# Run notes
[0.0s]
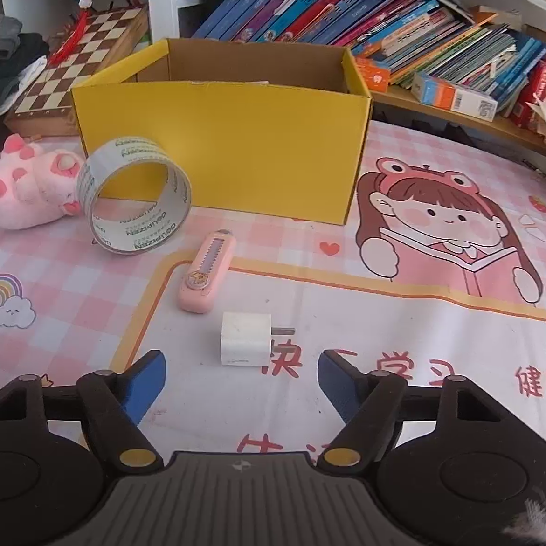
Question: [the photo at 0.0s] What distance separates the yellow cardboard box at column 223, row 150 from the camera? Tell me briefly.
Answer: Estimated at 26.0 centimeters.

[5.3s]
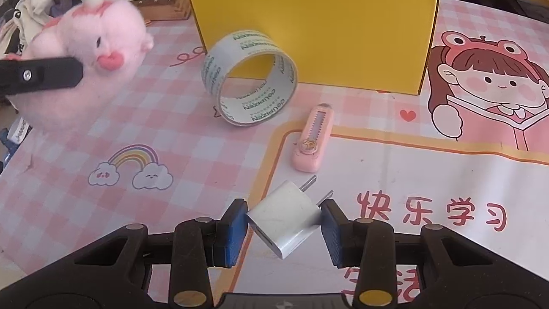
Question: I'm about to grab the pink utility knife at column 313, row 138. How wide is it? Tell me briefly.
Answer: Close to 2.5 centimeters.

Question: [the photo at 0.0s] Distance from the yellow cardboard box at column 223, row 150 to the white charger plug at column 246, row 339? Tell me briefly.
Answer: Best guess: 15.1 centimeters.

